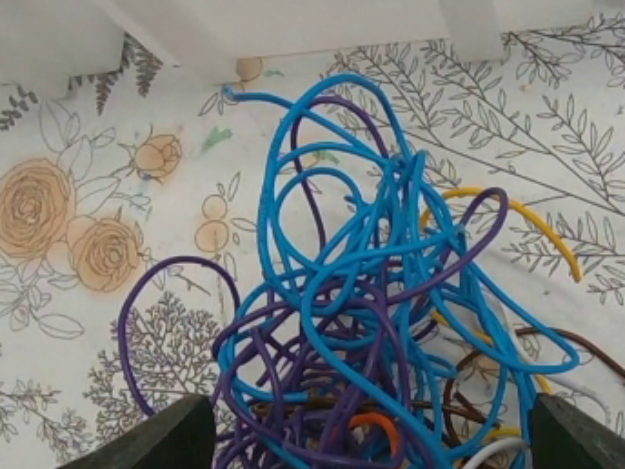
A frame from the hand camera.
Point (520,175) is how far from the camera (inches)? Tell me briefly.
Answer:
About 8.4 in from the camera.
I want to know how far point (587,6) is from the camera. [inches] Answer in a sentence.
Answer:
The depth is 8.1 in.
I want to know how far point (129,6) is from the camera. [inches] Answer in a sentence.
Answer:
Its depth is about 8.3 in.
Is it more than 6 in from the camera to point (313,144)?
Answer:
Yes.
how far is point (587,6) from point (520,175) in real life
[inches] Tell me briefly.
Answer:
approx 2.0 in
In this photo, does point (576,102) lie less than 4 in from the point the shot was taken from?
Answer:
No.
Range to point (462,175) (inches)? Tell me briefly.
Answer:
Looks like 8.6 in.
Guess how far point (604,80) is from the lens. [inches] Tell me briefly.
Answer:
Roughly 8.3 in from the viewpoint.
